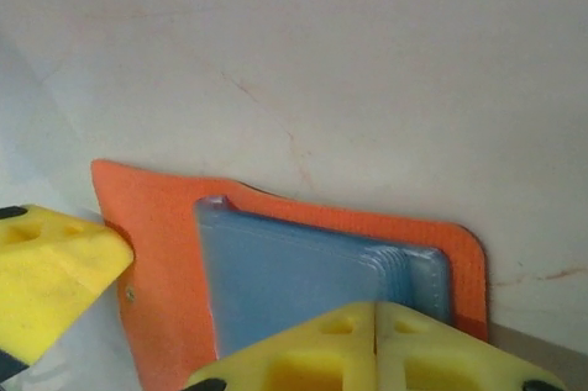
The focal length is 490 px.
(1) What's the left-right separation from the fingertips to the holder at (162,228), in centimetres? Reply in plain English.
Solution: Estimate: 6.6 cm left.
(2) In gripper-forward terms, how far away is the holder at (162,228) from the tips, in centimetres? Reply in plain English.
Solution: It's 5.5 cm.
(3) The sleeve at (310,278) — how far ahead of the fingertips along the approach axis, in centimetres? Reply in plain English.
Solution: I'd say 1.4 cm.
